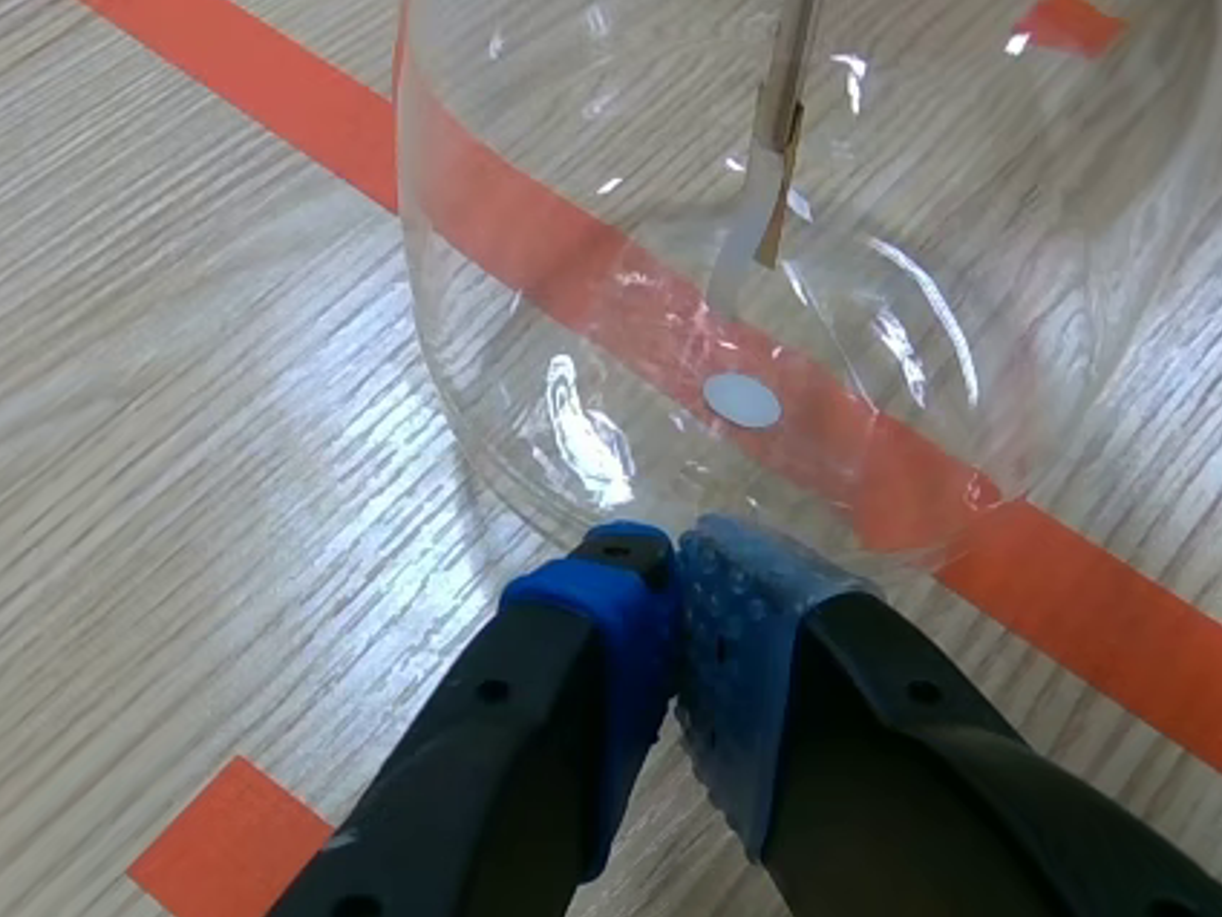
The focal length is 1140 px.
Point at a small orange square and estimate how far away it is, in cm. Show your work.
Pixel: (220, 863)
Endpoints: (176, 914), (284, 790)
Size in pixels = √((284 - 176)² + (914 - 790)²) = 164 px
True size ≈ 1.9 cm
Depth = focal length · true size / size in pixels = 1140 · 1.9 / 164 = 13.2 cm
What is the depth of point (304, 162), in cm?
20.3
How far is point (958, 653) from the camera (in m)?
0.152
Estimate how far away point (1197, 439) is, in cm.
17.0
